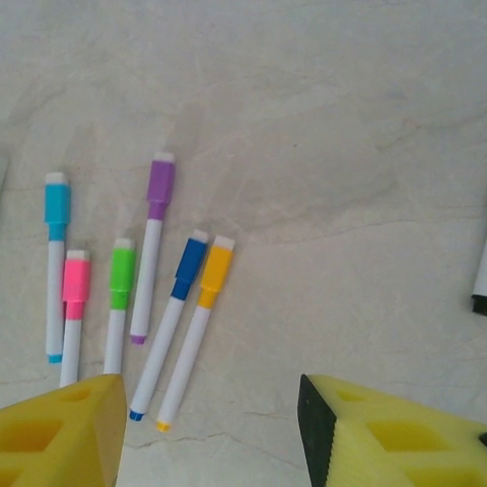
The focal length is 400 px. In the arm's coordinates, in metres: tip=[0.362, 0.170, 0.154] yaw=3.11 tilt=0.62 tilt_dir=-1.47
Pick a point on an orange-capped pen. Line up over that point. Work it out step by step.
Orange-capped pen: at (193, 336)
Going straight down, the gripper lands at: (234, 343)
Offset right in the image ≈ -0.023 m
Offset up in the image ≈ 0.004 m
Image right, in the arm's axes = (cos(yaw), sin(yaw)) = (cos(3.11), sin(3.11)) = (-1.000, 0.032)
Image up, in the arm's axes = (-sin(yaw), cos(yaw)) = (-0.032, -1.000)
Move = offset right * image right + offset up * image up = -0.023 * (-1.000, 0.032) + 0.004 * (-0.032, -1.000) = (0.023, -0.005) m
Target = tip + move = (0.362, 0.170) + (0.023, -0.005) = (0.385, 0.165) m
Distance to move = sqrt(0.023^2 + (-0.005)^2) = 0.024 m
Lined up before the move (within 0.02 m)? 0.024 >= 0.02, so no
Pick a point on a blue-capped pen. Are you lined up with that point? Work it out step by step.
Blue-capped pen: at (171, 325)
Going straight down, the gripper lands at: (234, 343)
Offset right in the image ≈ -0.035 m
Offset up in the image ≈ 0.011 m
Image right, in the arm's axes = (cos(yaw), sin(yaw)) = (cos(3.11), sin(3.11)) = (-1.000, 0.032)
Image up, in the arm's axes = (-sin(yaw), cos(yaw)) = (-0.032, -1.000)
Move = offset right * image right + offset up * image up = -0.035 * (-1.000, 0.032) + 0.011 * (-0.032, -1.000) = (0.035, -0.012) m
Target = tip + move = (0.362, 0.170) + (0.035, -0.012) = (0.397, 0.158) m
Distance to move = sqrt(0.035^2 + (-0.012)^2) = 0.037 m
Lined up (within 0.02 m)? 0.037 >= 0.02, so no
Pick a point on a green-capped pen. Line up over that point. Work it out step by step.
Green-capped pen: at (118, 305)
Going straight down, the gripper lands at: (234, 343)
Offset right in the image ≈ -0.067 m
Offset up in the image ≈ 0.022 m
Image right, in the arm's axes = (cos(yaw), sin(yaw)) = (cos(3.11), sin(3.11)) = (-1.000, 0.032)
Image up, in the arm's axes = (-sin(yaw), cos(yaw)) = (-0.032, -1.000)
Move = offset right * image right + offset up * image up = -0.067 * (-1.000, 0.032) + 0.022 * (-0.032, -1.000) = (0.066, -0.024) m
Target = tip + move = (0.362, 0.170) + (0.066, -0.024) = (0.428, 0.146) m
Distance to move = sqrt(0.066^2 + (-0.024)^2) = 0.070 m
Lined up before the move (within 0.02 m)? 0.070 >= 0.02, so no
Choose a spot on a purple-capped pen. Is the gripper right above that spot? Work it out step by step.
Purple-capped pen: at (148, 255)
Going straight down, the gripper lands at: (234, 343)
Offset right in the image ≈ -0.049 m
Offset up in the image ≈ 0.050 m
Image right, in the arm's axes = (cos(yaw), sin(yaw)) = (cos(3.11), sin(3.11)) = (-1.000, 0.032)
Image up, in the arm's axes = (-sin(yaw), cos(yaw)) = (-0.032, -1.000)
Move = offset right * image right + offset up * image up = -0.049 * (-1.000, 0.032) + 0.050 * (-0.032, -1.000) = (0.047, -0.052) m
Target = tip + move = (0.362, 0.170) + (0.047, -0.052) = (0.409, 0.118) m
Distance to move = sqrt(0.047^2 + (-0.052)^2) = 0.070 m
Lined up (within 0.02 m)? 0.070 >= 0.02, so no
